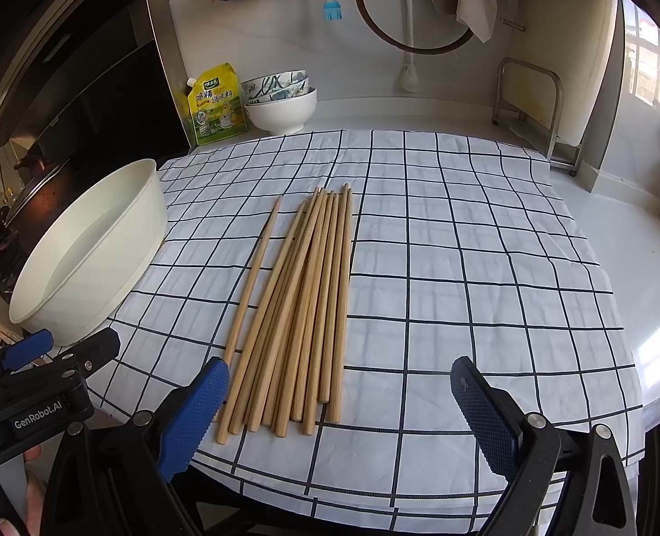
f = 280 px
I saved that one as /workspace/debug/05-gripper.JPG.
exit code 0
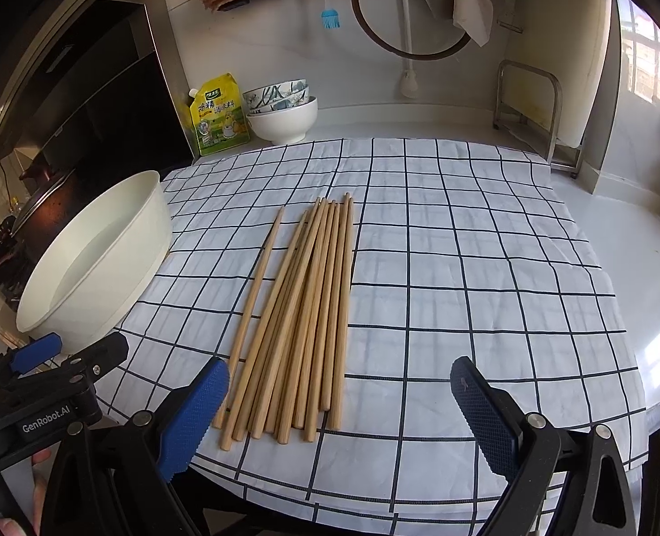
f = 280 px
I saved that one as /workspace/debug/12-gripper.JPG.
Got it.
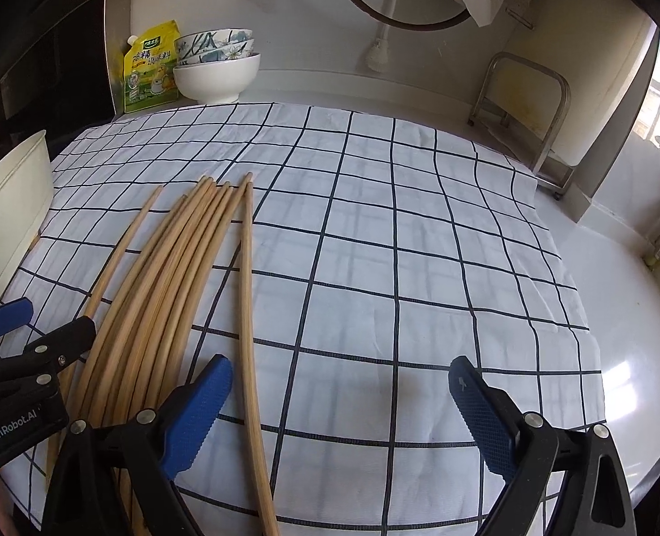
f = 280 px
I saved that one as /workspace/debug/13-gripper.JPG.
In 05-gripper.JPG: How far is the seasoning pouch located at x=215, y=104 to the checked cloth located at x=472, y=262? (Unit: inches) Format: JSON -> {"answer_in": 23.0}
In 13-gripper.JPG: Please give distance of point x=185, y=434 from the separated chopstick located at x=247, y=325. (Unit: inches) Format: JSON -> {"answer_in": 2.5}
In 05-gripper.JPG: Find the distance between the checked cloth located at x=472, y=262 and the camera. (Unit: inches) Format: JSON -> {"answer_in": 8.3}
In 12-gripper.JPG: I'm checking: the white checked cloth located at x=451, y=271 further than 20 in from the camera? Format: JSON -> {"answer": false}
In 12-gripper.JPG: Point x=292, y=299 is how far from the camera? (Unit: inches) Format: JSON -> {"answer_in": 8.0}
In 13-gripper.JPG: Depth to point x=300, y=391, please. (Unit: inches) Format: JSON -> {"answer_in": 4.3}
